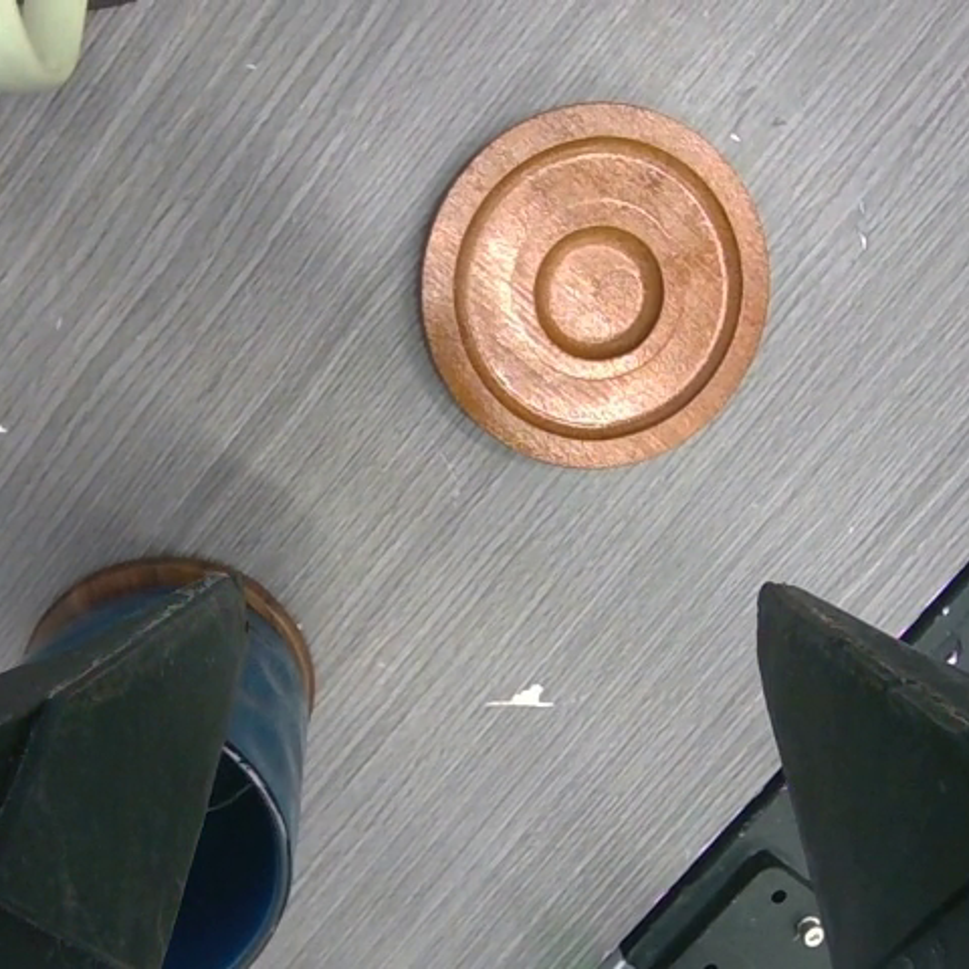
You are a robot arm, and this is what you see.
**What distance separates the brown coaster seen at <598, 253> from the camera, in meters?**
0.268

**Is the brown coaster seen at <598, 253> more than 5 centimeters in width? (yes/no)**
yes

